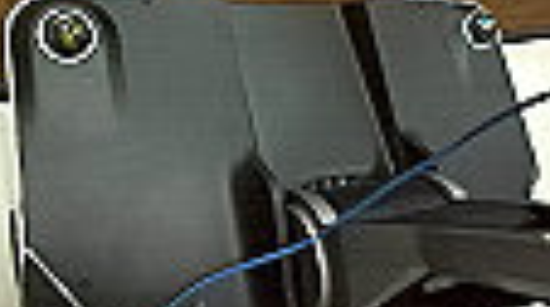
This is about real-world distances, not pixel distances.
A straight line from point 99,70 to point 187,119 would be 95 mm long.
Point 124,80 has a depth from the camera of 429 mm.
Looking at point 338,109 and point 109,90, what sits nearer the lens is point 109,90.
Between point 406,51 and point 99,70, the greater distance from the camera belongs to point 406,51.
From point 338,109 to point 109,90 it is 273 mm.
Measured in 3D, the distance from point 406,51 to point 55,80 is 420 mm.
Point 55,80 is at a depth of 405 mm.
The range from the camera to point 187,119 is 443 mm.
